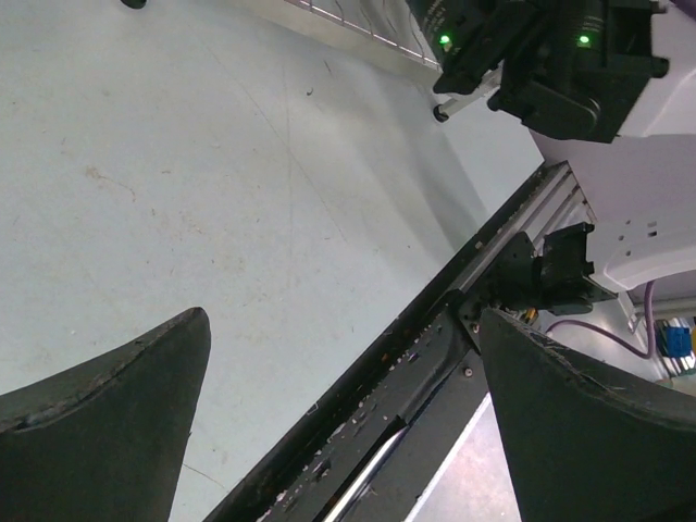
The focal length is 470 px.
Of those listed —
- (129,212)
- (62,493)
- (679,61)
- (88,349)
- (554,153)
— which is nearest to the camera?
(62,493)

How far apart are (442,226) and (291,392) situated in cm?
28.3

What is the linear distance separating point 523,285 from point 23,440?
0.556 m

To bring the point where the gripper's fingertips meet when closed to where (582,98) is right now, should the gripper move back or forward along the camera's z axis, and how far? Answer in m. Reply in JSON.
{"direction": "forward", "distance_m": 0.121}

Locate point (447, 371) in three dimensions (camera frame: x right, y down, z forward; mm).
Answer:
(113, 126, 532)

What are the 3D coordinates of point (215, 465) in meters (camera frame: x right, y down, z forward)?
(-0.106, 0.164, 0.370)

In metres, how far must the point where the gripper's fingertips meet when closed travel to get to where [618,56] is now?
0.228

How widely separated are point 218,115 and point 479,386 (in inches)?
16.32

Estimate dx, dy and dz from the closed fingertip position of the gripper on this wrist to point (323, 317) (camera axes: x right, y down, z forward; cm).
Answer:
(-2.2, 3.6, 30.7)

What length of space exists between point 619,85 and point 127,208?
0.350 metres

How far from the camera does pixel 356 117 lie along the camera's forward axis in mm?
533

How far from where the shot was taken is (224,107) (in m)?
0.438

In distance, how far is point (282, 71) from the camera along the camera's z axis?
485mm

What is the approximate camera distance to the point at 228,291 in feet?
1.330

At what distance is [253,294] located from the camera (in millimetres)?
419

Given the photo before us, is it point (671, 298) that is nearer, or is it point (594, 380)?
point (594, 380)

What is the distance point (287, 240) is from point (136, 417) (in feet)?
1.167

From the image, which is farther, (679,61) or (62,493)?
(679,61)

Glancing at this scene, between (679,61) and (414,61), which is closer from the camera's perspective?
(679,61)

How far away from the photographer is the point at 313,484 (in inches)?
16.24

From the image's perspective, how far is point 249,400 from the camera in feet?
1.303

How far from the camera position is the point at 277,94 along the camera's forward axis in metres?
0.477

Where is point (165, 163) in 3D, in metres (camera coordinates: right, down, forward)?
(-0.154, -0.082, 0.394)

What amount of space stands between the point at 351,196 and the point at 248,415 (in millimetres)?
247

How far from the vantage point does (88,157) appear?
1.180 feet

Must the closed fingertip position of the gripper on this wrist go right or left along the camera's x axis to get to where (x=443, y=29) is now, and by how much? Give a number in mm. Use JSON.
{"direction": "right", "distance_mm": 56}

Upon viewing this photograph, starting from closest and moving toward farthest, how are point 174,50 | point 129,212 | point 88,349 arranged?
point 88,349 → point 129,212 → point 174,50
